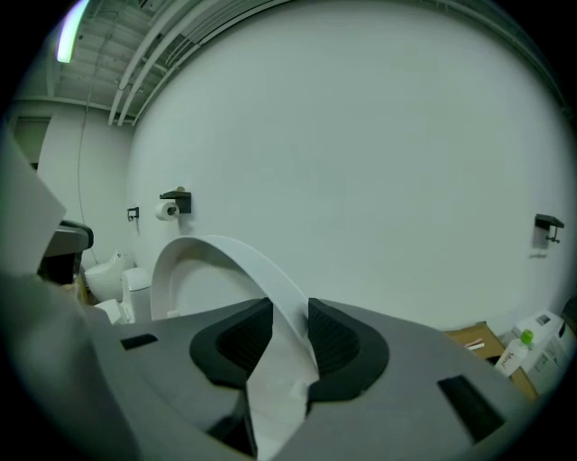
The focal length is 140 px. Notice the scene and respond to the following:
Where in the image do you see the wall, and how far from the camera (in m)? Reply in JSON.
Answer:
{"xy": [378, 136], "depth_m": 0.266}

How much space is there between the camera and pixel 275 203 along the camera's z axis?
38.9 centimetres

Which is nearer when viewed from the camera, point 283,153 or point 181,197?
point 283,153

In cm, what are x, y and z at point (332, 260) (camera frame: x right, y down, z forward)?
(11.4, 7.9, 35.0)

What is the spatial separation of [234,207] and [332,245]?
33.8 centimetres

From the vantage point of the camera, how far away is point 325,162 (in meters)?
0.324

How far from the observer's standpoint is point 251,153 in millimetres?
398

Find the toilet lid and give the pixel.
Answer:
(211, 252)

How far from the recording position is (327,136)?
311 mm

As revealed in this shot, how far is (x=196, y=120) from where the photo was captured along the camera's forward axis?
48.8 centimetres

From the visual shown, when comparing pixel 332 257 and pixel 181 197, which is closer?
pixel 332 257

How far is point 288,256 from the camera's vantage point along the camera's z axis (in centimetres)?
39.4

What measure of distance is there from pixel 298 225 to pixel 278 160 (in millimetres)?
200

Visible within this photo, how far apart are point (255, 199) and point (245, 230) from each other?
10.7 centimetres

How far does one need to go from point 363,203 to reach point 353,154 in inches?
5.07

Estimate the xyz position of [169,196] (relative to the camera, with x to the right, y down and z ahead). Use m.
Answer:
(-0.543, -0.158, 0.487)

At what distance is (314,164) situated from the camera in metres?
0.335

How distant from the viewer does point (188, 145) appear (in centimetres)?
51.8
